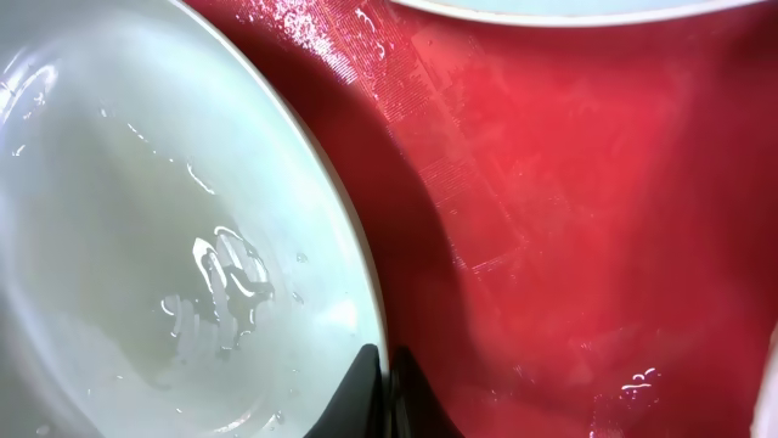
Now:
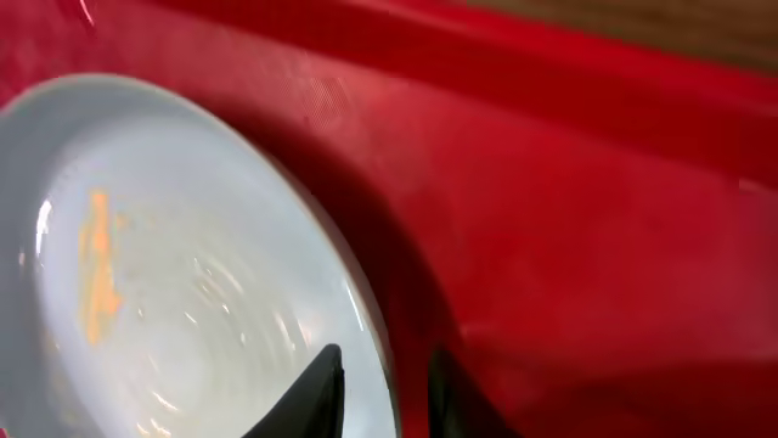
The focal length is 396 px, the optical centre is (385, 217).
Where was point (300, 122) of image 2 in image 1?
out of view
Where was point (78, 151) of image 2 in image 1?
out of view
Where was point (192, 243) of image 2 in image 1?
out of view
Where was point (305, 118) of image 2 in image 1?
out of view
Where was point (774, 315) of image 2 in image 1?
out of view
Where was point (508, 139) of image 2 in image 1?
out of view
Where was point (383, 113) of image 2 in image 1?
out of view
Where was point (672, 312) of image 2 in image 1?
out of view
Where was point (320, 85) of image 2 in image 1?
out of view
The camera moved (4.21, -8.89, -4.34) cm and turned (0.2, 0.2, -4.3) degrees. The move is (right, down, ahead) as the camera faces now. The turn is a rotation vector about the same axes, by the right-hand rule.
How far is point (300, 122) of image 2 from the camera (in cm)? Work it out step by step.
Same point in image 1: out of view, so can't triangulate
Depth by eye ≈ 10.8 cm
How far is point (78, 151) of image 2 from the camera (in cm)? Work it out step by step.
Same point in image 1: out of view, so can't triangulate
Depth by eye ≈ 13.5 cm
